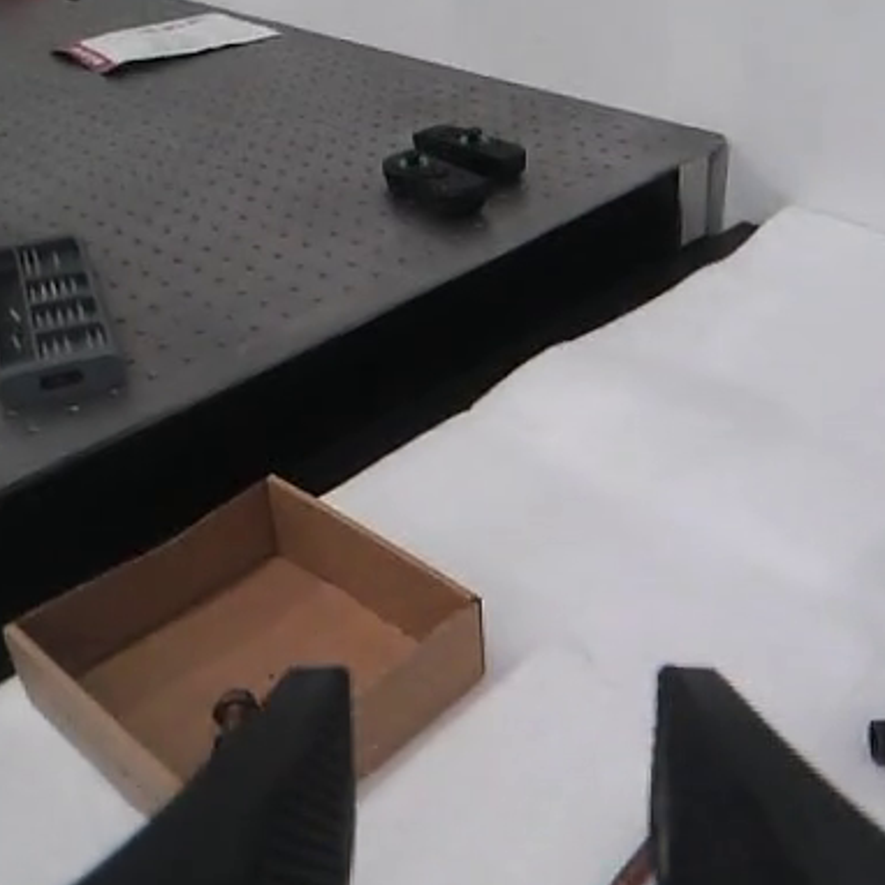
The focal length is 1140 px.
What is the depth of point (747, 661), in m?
0.531
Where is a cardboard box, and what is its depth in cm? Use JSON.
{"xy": [274, 582], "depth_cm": 58.6}
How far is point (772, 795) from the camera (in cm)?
8.9
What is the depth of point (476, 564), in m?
0.595
